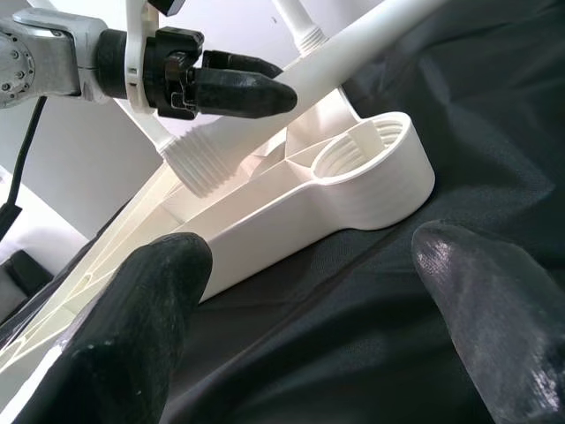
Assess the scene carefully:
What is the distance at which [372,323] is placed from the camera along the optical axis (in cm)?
12.8

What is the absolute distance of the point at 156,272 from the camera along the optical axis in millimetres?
73

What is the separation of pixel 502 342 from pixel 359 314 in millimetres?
73

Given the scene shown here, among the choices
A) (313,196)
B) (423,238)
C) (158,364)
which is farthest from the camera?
(313,196)

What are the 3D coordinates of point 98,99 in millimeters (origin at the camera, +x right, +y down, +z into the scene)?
(-134, -76, 254)

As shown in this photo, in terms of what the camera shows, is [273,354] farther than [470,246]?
Yes

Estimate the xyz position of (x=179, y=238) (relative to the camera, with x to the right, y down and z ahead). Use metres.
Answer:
(-0.027, 0.009, 0.090)

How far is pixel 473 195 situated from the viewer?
15.5cm

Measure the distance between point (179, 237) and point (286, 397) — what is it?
0.078m

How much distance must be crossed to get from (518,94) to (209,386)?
21.9 cm

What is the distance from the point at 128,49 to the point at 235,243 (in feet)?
0.466

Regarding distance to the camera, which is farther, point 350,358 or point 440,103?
point 440,103

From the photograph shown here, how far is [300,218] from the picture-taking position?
0.198 metres

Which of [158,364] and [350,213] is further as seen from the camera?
[350,213]

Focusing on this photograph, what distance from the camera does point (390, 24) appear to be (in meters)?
0.254

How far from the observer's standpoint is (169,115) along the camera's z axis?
0.254 meters

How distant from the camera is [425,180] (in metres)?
0.175

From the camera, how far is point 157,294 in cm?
7.0

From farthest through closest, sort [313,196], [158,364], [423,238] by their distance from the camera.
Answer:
[313,196]
[423,238]
[158,364]

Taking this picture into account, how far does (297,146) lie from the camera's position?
28.6cm

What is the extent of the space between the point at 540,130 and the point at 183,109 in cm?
20.7

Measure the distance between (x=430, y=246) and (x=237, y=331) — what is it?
121mm

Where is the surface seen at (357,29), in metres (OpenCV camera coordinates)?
(0.054, -0.128, 0.258)
